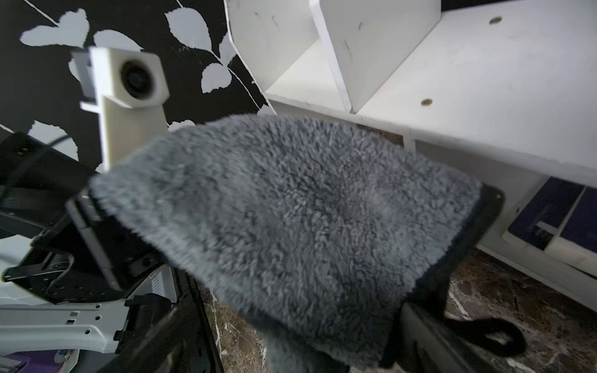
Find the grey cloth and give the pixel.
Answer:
[290,226]

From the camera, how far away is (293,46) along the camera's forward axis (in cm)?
32.0

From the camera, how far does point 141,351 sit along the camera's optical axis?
0.065 metres

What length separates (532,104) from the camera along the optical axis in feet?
0.408

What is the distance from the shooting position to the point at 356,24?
156 millimetres

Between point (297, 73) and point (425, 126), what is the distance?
21.7 cm

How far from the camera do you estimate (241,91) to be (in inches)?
24.07

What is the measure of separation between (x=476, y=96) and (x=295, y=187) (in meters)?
0.153

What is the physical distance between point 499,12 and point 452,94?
0.306ft

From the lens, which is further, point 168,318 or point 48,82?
point 48,82

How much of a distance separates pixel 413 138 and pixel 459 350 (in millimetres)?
135

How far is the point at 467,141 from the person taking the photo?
0.133m

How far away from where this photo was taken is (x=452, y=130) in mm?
141

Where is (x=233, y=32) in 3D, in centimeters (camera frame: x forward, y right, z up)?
(26.4, -7.8, 18.9)

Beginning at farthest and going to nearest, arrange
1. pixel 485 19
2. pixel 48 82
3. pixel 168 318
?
pixel 48 82, pixel 485 19, pixel 168 318

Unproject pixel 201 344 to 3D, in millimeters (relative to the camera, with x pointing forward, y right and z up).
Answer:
(393, -178, -267)

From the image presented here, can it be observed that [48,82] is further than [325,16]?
Yes

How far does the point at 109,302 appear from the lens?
343 mm
